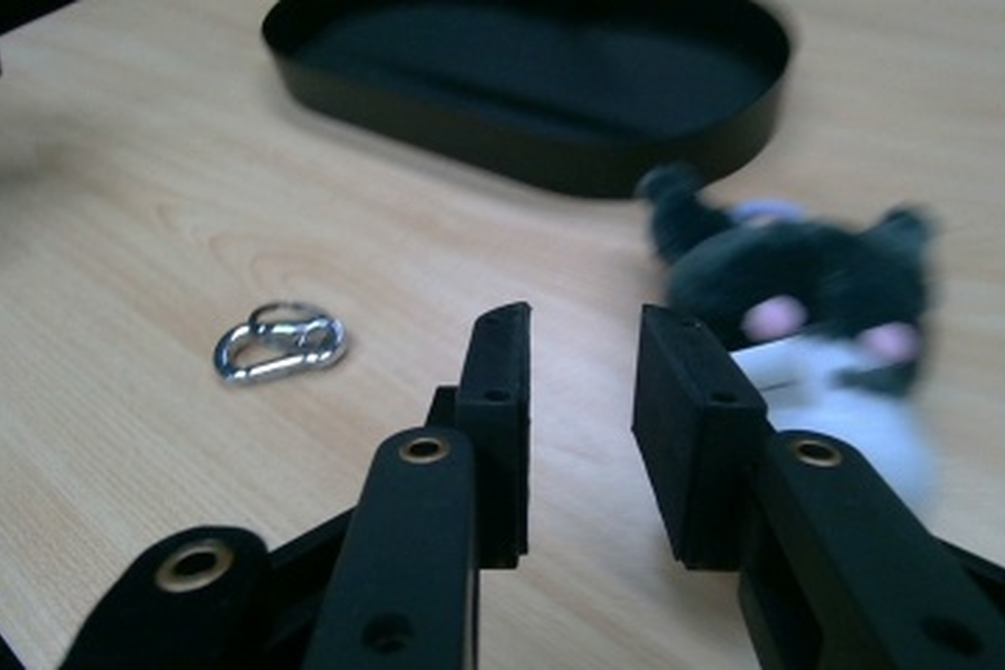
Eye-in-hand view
Operator: Suppose the picture is spun 180°: on which side of the clip at (280, 344) does the toy at (808, 300) land, right or left?
Robot: left
Operator: Should a rope on the clip at (280, 344) be pulled leftwards to centre it in the frame?
Robot: no
Operator: Suppose the planner mirrors the frame horizontally. Which side, left or right, holds the toy at (808, 300)?
Robot: left
